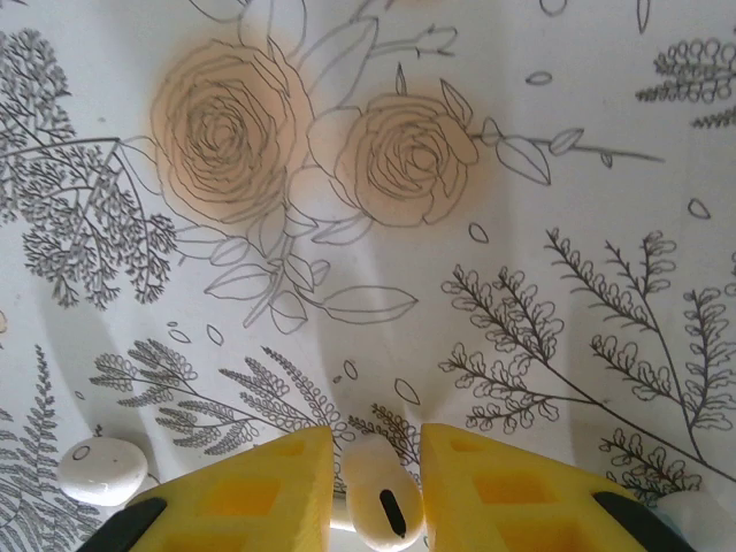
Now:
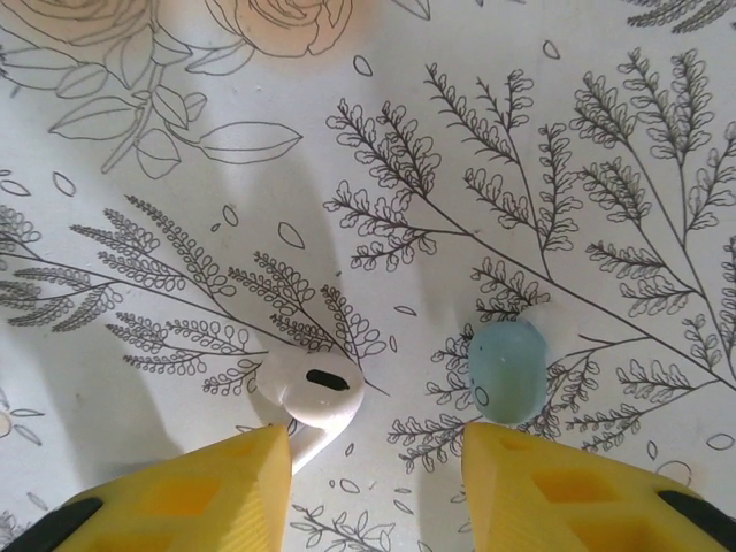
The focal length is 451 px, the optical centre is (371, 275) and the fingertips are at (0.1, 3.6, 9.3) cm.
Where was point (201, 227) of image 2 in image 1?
[325, 378]
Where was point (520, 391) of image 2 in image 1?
out of view
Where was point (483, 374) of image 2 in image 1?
out of view
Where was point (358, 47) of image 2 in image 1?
[473, 215]
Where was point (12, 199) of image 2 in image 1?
[177, 345]
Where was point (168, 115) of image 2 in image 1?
[297, 280]
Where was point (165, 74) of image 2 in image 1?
[294, 244]
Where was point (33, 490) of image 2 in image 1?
out of view
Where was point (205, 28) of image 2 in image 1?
[329, 203]
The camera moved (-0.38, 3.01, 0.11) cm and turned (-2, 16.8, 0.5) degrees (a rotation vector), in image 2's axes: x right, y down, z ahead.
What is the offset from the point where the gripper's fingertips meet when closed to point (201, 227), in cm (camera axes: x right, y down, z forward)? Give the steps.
Same point in image 1: (325, 378)
Lens distortion: small
Corrected for the turn = (325, 378) rotated by (2, -16.8, -0.5) degrees = (185, 370)
Disparity in y = 370 − 227 = 143 px
Pixels from centre = 370 − 275 = 95 px
Depth = (focal length × move down − pixels from centre × move ahead) ÷ disparity = (451 × 3.01 − 95 × 0.11) ÷ 143 = (1357.51 − 10.45) ÷ 143 = 1347.06 ÷ 143 = 9.4 cm
Right of the camera = (x − centre x) × depth ÷ focal length = (201 − 371) × 9.4 ÷ 451 = -3.5 cm
Down from the camera = (y − centre y) × depth ÷ focal length = (227 − 275) × 9.4 ÷ 451 = -1.0 cm
From the fingertips = (right, down, depth) − fingertips = (-3.5, -1.0, 9.4) − (0.1, 3.6, 9.3) = (-3.6, -4.6, 0.1) cm
Is that point where the fingertips would close? no
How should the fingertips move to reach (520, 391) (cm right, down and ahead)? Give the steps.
Same point in image 1: out of view, so can't triangulate
Depth ≈ 8.7 cm
Right of the camera = (x − centre x) × depth ÷ focal length = (520 − 371) × 8.7 ÷ 451 = 2.9 cm
Down from the camera = (y − centre y) × depth ÷ focal length = (391 − 275) × 8.7 ÷ 451 = 2.2 cm
From the fingertips = (right, down, depth) − fingertips = (2.9, 2.2, 8.7) − (0.1, 3.6, 9.3) = (2.8, -1.4, -0.6) cm
Is that point where the fingertips would close? maybe
